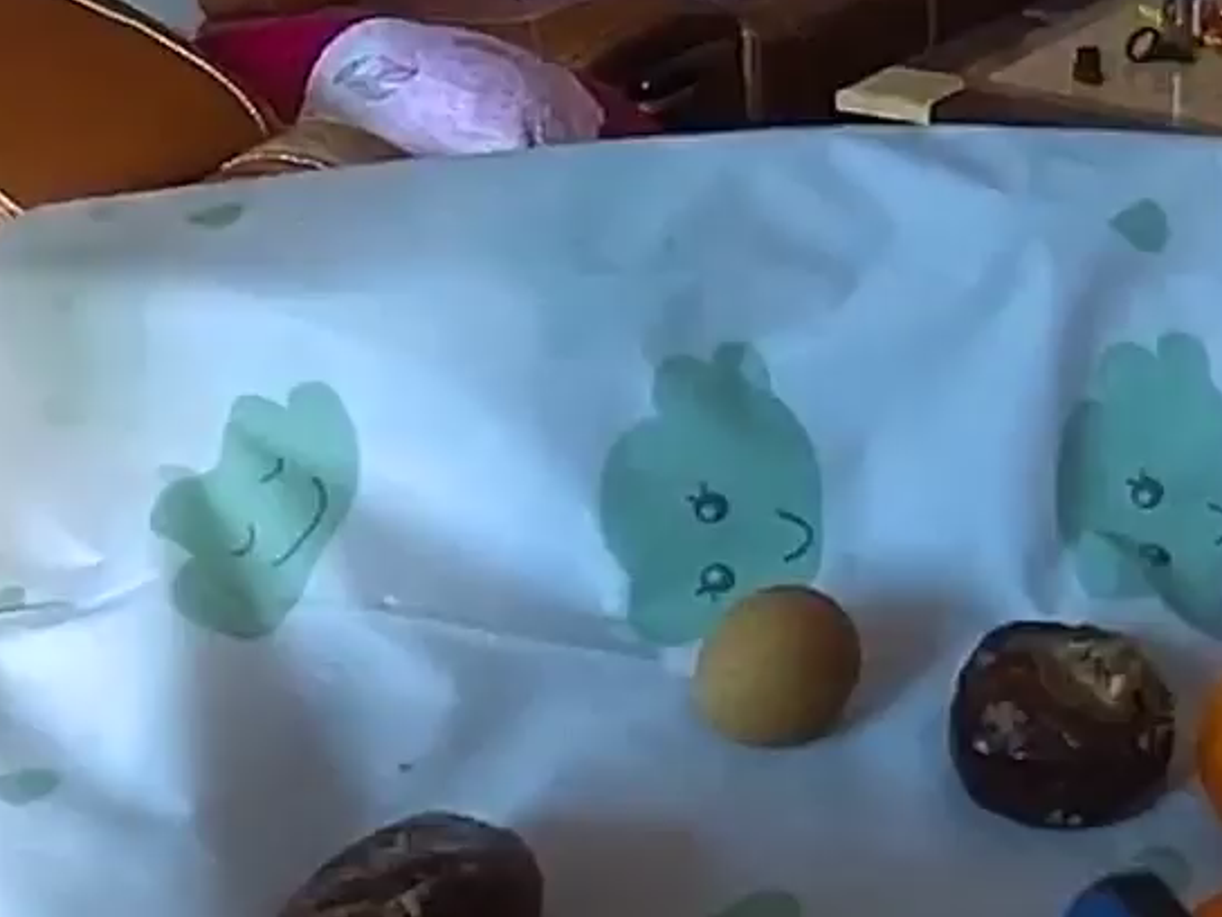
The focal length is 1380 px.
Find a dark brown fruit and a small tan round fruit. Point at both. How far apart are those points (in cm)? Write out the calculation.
Dark brown fruit: pixel (1061, 727), depth ≈ 19.9 cm
Small tan round fruit: pixel (773, 677), depth ≈ 22.5 cm
Difference in the image plane ≈ 4.2 cm
Depth difference = 22.5 − 19.9 = 2.6 cm
Distance = √(difference in the image plane² + depth difference²) = √(4.2² + 2.6²) = 4.9 cm
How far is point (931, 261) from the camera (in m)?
0.272
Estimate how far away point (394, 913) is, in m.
0.171
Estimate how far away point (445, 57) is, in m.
1.323
